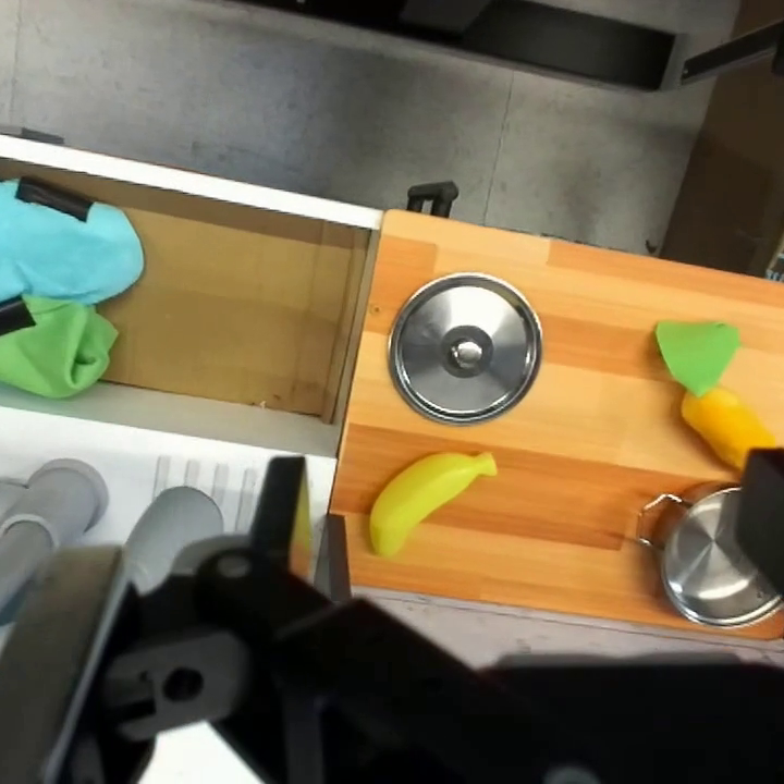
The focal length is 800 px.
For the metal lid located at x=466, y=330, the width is 10 centimetres.
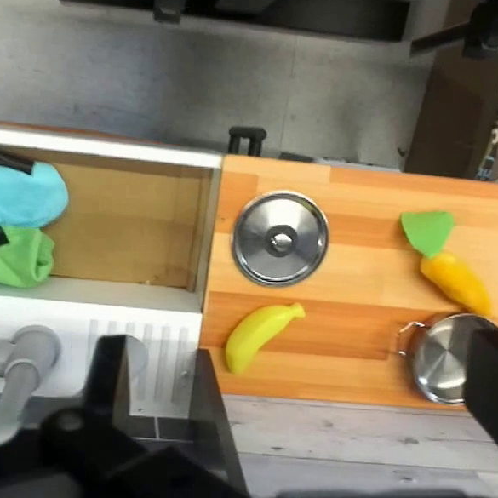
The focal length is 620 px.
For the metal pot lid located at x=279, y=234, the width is 10 centimetres.
